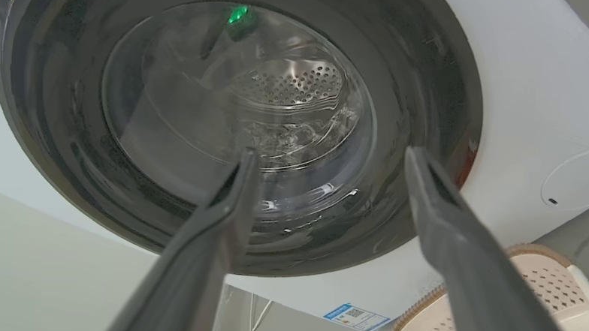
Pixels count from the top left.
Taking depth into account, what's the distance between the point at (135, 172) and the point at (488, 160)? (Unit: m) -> 0.484 m
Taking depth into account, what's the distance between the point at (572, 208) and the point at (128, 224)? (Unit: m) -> 0.637 m
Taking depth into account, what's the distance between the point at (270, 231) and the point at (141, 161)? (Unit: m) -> 0.203 m
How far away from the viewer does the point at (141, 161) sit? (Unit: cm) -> 53.8 cm
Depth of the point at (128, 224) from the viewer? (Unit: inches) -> 21.3 in
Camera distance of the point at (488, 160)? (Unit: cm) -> 46.9 cm
